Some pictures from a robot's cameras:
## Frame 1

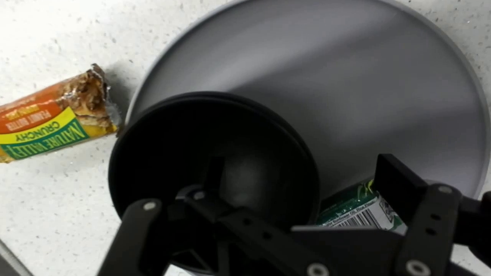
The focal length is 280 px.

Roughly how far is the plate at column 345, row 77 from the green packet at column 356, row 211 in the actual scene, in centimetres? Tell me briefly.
About 9.7 centimeters.
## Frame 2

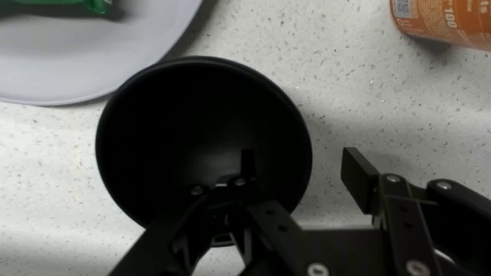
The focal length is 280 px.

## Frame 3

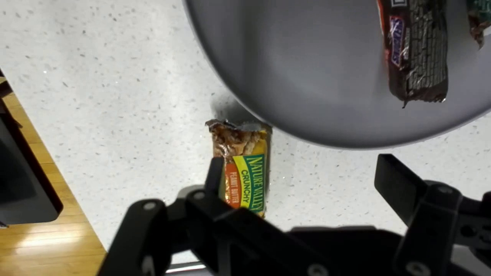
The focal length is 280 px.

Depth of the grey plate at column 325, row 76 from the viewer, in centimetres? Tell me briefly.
Approximately 20.6 centimeters.
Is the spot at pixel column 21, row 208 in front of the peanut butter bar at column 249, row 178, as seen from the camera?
no
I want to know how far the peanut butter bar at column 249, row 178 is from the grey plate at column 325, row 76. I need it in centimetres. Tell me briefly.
That's roughly 9.8 centimeters.
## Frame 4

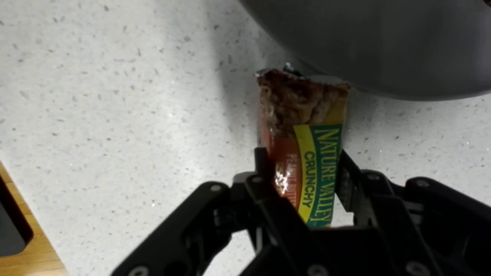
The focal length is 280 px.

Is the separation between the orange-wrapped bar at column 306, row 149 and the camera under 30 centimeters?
yes
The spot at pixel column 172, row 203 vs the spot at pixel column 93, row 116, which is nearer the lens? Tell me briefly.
Pretty sure it's the spot at pixel column 93, row 116.
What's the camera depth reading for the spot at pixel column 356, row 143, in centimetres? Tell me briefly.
Roughly 18.1 centimeters.
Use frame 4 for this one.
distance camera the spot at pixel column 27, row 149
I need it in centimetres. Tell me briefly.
The depth is 17.3 centimeters.
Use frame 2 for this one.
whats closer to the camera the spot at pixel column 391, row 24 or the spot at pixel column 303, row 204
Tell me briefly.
That's the spot at pixel column 391, row 24.
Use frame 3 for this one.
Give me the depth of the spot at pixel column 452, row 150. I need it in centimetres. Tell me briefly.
That's 25.1 centimeters.
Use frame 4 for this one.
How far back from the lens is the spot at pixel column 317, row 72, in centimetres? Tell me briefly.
Looks like 14.6 centimeters.
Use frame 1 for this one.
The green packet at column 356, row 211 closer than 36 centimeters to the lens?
yes
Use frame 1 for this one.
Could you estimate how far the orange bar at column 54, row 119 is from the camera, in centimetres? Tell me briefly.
Estimated at 18.9 centimeters.
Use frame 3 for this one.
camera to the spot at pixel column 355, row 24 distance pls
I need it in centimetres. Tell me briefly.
I'd say 18.7 centimeters.
